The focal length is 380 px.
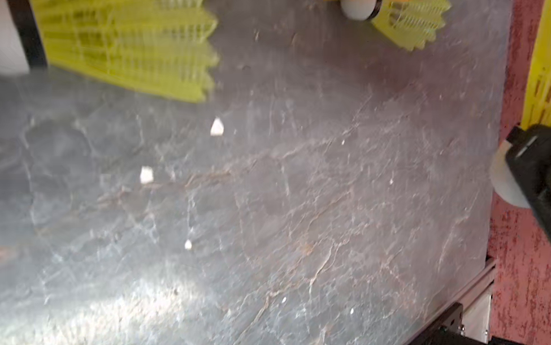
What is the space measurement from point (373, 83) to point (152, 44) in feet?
0.768

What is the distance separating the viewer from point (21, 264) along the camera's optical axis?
0.157 m

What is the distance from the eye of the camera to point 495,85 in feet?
1.970

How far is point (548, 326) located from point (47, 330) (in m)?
0.810

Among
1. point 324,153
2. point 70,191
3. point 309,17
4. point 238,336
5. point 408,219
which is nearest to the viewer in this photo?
point 70,191

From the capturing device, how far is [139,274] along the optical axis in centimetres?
19.3

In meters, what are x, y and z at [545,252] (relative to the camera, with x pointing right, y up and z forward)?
(0.497, -0.138, 0.658)

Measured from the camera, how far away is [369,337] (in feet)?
1.222

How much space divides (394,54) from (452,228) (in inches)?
11.11

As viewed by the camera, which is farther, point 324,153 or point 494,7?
point 494,7

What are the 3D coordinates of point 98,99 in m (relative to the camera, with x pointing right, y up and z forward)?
(-0.076, 0.029, 0.175)

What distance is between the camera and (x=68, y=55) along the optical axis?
0.462 feet

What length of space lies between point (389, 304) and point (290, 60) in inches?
10.67

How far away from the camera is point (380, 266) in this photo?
37.7cm

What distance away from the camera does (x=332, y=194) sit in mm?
306

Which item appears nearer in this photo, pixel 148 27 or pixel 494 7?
pixel 148 27

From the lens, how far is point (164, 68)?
0.150 m

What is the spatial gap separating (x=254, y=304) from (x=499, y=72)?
0.568 meters

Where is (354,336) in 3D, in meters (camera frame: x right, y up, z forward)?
(0.077, -0.148, 0.352)

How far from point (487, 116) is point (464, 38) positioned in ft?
0.519

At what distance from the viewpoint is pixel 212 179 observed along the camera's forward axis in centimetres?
22.0

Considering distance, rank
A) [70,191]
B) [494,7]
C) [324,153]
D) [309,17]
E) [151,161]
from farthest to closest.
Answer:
[494,7] > [324,153] > [309,17] > [151,161] > [70,191]

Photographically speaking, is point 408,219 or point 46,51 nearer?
point 46,51
